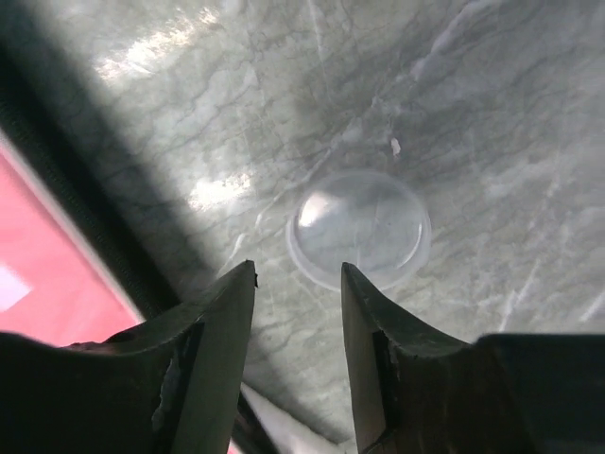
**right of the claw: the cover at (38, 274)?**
no

